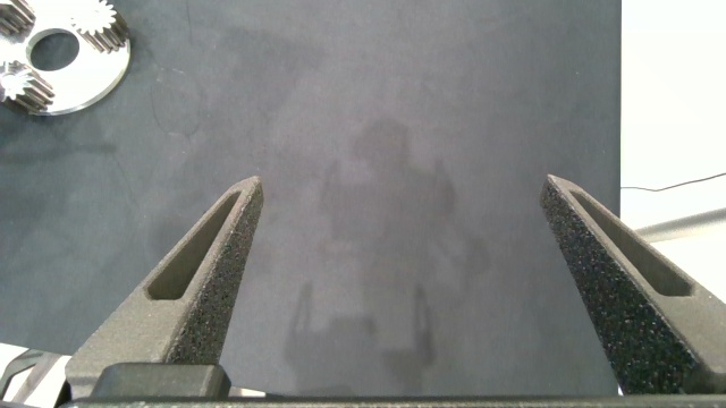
### Depth reading at the disc seen at x=68, y=57?
0.370 meters

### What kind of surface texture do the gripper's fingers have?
Rough and speckled

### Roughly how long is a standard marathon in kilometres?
A standard marathon is about 42.2 kilometres long.

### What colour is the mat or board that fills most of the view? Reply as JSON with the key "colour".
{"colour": "dark grey"}

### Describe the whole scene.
Two gripper fingers reach in from the lower left and lower right over a flat, mostly empty surface with a faint shadow or reflection in the middle. A metal part carrying small gears is partly visible in the top left corner. A pale area with a thin wire or line across it runs along the right edge.

